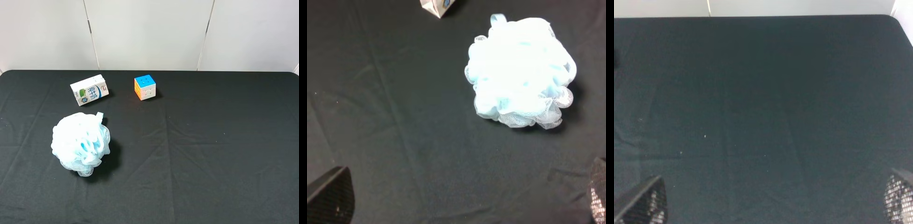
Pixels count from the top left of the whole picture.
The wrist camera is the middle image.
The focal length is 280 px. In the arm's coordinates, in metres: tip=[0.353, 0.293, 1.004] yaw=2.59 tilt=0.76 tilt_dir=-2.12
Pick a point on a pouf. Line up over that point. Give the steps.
Pouf: pixel (520, 73)
Where the gripper would land: (463, 207)
Offset right in the picture ≈ 0.069 m
Offset up in the picture ≈ 0.143 m
Picture right, in the arm's axes = (cos(yaw), sin(yaw)) = (cos(2.59), sin(2.59)) = (-0.852, 0.524)
Picture up, in the arm's axes = (-sin(yaw), cos(yaw)) = (-0.524, -0.852)
Move = offset right × picture right + offset up × picture up = 0.069 × (-0.852, 0.524) + 0.143 × (-0.524, -0.852) = (-0.134, -0.086) m
Goal = tip + move = (0.353, 0.293) + (-0.134, -0.086) = (0.219, 0.207) m
Length of the move = √((-0.134)² + (-0.086)²) = 0.159 m
Lined up before moving (within 0.02 m)? 0.159 ≥ 0.02, so no
